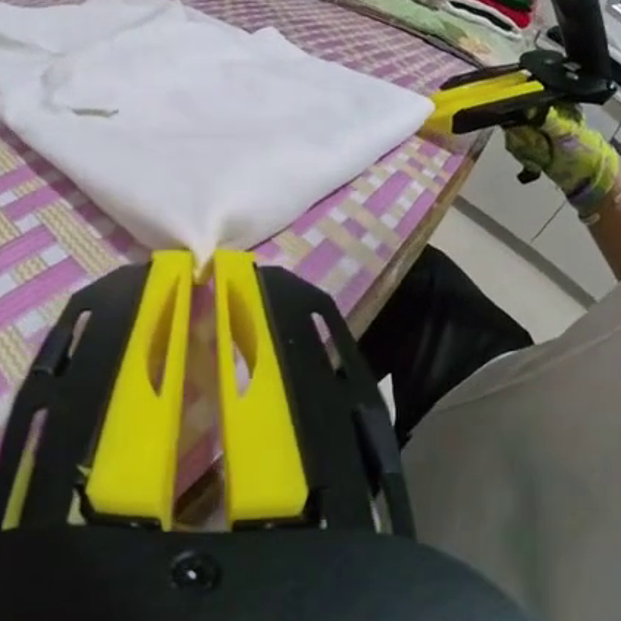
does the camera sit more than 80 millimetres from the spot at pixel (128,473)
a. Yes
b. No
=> b
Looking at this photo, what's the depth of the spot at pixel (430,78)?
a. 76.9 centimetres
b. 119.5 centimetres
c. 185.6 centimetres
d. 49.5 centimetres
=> d
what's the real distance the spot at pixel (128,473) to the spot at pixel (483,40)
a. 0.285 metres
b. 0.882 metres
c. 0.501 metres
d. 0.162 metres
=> b
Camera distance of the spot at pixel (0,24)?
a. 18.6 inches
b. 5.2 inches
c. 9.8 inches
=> c
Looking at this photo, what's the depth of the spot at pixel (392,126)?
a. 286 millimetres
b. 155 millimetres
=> a
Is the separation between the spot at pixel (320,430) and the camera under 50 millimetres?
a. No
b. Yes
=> a
